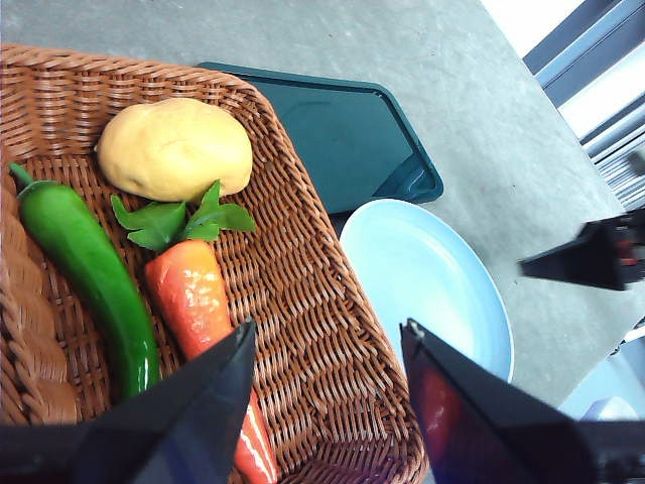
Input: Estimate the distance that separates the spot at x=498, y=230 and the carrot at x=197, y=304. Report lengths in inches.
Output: 17.0 inches
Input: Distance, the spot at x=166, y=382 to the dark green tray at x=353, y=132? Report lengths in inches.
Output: 17.2 inches
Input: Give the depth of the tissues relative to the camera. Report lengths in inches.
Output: I don't see any tissues in this image.
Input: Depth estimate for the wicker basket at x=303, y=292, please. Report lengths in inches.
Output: 12.2 inches
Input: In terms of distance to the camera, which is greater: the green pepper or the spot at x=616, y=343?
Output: The spot at x=616, y=343
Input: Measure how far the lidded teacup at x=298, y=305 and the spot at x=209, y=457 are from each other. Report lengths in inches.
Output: I can't find the lidded teacup in this picture.
